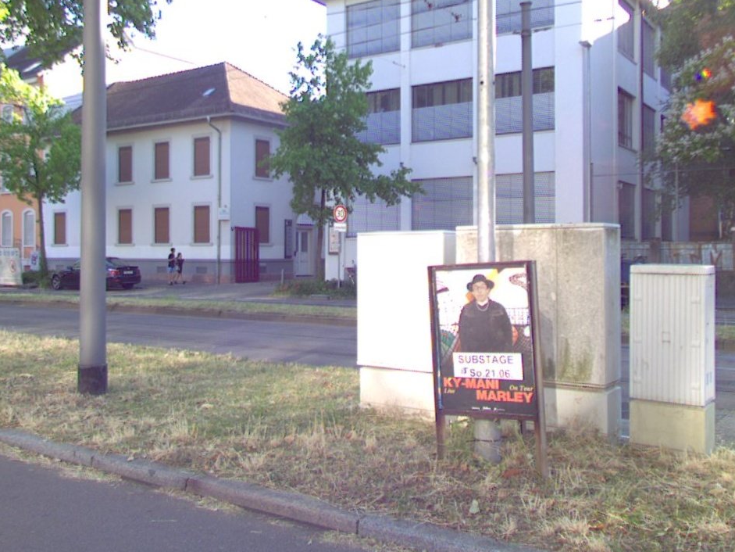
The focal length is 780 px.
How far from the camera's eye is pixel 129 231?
40.5m

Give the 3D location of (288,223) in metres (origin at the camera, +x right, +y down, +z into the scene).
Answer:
(-4.11, -2.67, 40.22)

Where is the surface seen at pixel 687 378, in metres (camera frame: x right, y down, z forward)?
(3.98, 1.23, 10.04)

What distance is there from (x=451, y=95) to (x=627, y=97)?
8.09 meters

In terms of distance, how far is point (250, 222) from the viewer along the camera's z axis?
37752 millimetres

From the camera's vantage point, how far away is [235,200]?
3683cm

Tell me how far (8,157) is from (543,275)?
126 feet

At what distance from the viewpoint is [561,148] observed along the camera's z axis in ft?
91.8

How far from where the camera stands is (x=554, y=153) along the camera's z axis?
28106mm

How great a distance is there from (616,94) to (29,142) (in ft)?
91.9

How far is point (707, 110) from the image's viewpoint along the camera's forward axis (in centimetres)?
2427

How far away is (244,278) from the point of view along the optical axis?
122 feet

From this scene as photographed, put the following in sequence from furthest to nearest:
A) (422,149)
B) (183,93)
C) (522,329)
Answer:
1. (183,93)
2. (422,149)
3. (522,329)

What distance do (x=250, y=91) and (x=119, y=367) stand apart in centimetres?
3462

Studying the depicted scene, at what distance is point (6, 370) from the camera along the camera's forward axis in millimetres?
8207

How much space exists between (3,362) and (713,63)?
22222mm

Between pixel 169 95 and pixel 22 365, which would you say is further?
pixel 169 95

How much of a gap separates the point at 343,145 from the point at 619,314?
75.7 feet

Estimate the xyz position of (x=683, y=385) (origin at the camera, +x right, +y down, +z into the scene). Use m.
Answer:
(3.70, 1.23, 9.45)

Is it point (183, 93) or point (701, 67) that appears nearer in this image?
point (701, 67)

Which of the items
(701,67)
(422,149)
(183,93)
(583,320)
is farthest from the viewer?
(183,93)

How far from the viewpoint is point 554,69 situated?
91.9 ft

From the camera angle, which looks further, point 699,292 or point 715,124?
point 715,124
